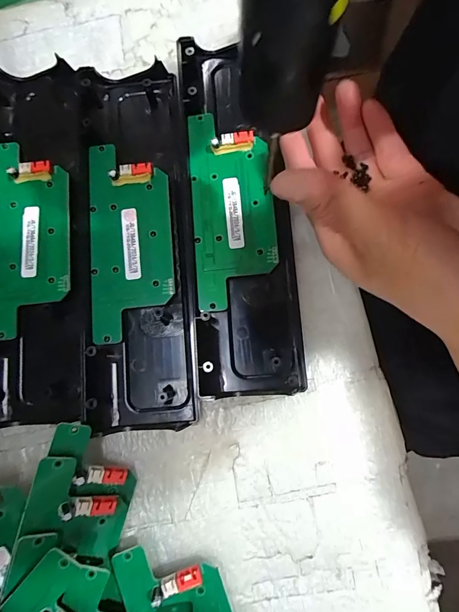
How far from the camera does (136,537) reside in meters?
0.210

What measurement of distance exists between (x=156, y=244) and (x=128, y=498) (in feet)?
0.529

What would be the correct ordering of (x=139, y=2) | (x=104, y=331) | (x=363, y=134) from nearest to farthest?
(x=363, y=134) < (x=104, y=331) < (x=139, y=2)

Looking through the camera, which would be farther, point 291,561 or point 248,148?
point 248,148

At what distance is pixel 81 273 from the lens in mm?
227

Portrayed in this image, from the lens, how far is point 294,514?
20.9 centimetres

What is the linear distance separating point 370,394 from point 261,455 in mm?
79

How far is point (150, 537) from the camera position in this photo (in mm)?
210

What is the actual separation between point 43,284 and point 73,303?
25 millimetres

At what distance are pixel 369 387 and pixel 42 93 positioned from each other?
0.308 meters

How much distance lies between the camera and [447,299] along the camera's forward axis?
15.0 cm

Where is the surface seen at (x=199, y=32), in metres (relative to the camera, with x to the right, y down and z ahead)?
(-0.022, -0.206, 0.260)

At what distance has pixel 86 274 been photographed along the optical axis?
0.743ft

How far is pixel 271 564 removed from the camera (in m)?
0.206

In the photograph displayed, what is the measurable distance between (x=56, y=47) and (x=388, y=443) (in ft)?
1.216

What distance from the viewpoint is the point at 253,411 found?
0.220 metres

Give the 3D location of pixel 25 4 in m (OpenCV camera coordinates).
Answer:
(-0.160, -0.237, 0.271)

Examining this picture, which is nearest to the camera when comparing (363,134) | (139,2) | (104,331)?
(363,134)

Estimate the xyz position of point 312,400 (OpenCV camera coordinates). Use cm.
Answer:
(5.3, 6.0, 21.9)

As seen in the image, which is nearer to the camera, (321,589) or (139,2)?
(321,589)

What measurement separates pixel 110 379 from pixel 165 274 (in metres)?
0.076

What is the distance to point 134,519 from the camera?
0.213 m

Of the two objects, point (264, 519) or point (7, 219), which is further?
point (7, 219)
